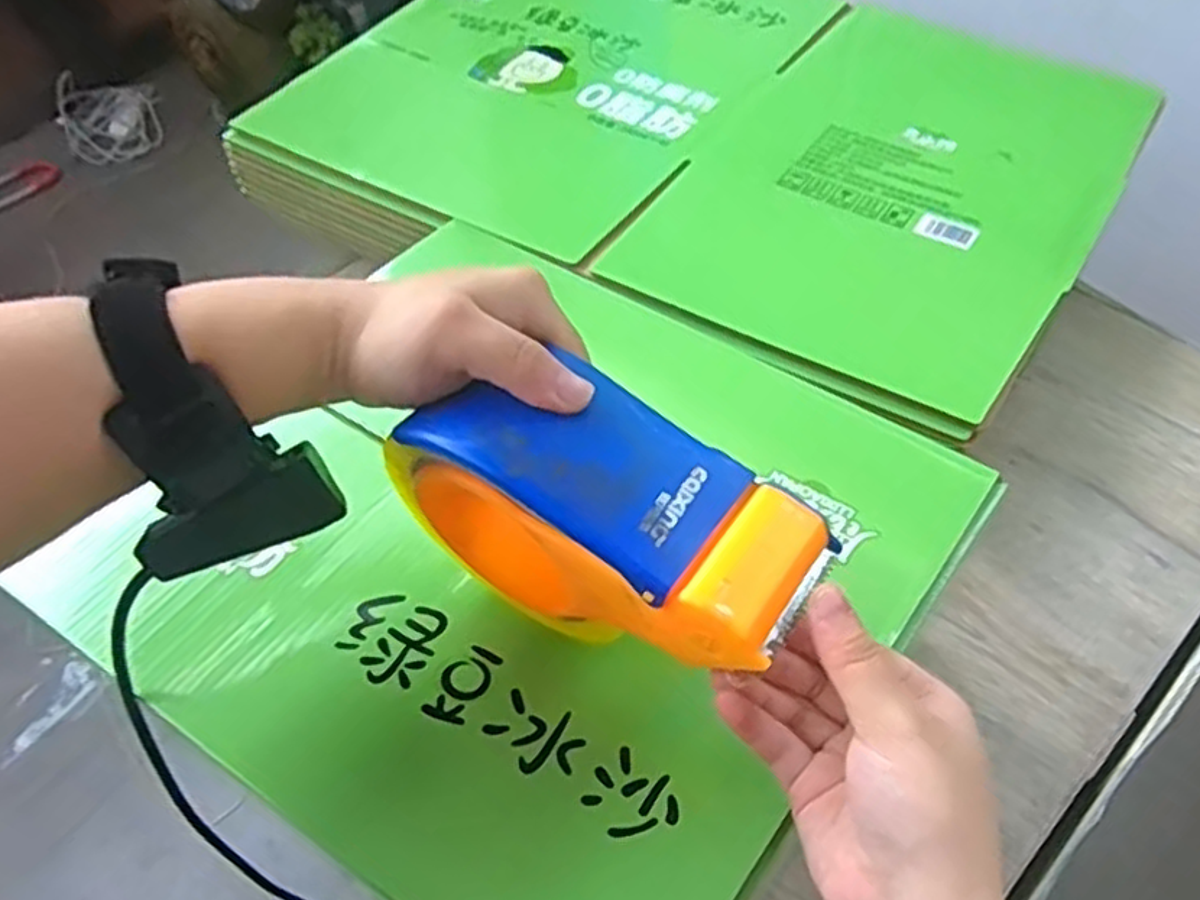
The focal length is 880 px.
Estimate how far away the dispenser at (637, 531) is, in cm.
32.2
